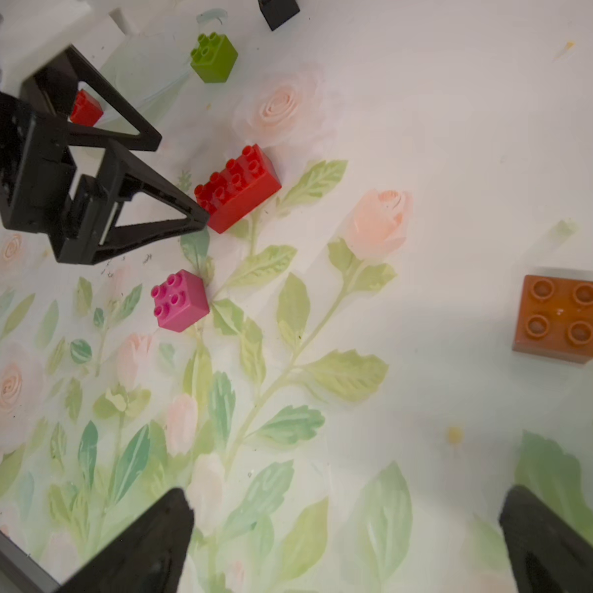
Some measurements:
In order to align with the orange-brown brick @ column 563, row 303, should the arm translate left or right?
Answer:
I'd say right.
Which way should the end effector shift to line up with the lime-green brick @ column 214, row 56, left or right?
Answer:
My answer: left.
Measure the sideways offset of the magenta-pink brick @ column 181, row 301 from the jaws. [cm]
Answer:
Should be 12.1 centimeters to the left.
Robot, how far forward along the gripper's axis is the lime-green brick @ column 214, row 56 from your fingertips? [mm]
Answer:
It's 316 millimeters.
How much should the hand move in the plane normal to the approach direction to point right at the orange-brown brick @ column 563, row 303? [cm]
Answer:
Shift 9.6 centimeters to the right and 2.4 centimeters up.
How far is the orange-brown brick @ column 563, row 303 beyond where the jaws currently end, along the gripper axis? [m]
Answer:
That'd be 0.072 meters.
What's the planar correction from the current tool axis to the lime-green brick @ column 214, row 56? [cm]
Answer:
The in-plane displacement from the gripper axis to the lime-green brick @ column 214, row 56 amounts to 12.7 centimeters to the left and 14.7 centimeters up.
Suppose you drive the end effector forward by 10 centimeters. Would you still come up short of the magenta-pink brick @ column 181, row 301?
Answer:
yes
